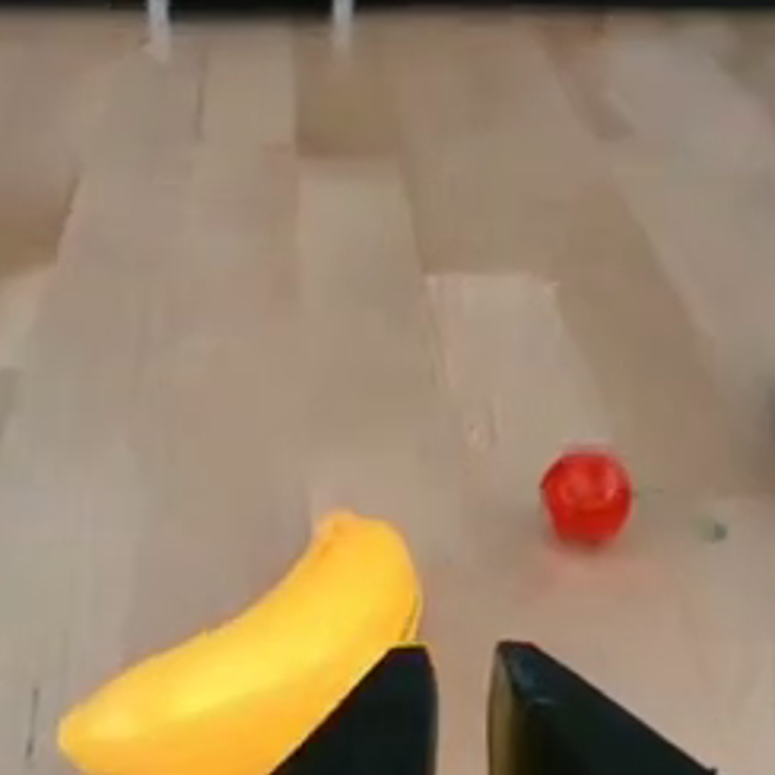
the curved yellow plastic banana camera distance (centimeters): 21.1
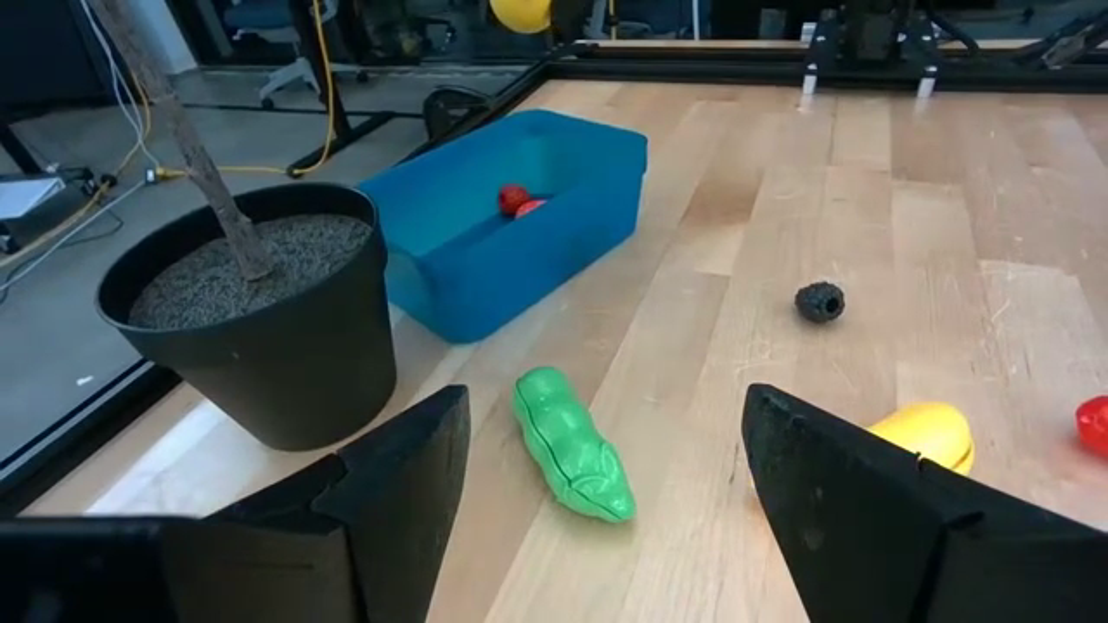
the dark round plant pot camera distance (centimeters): 23.6
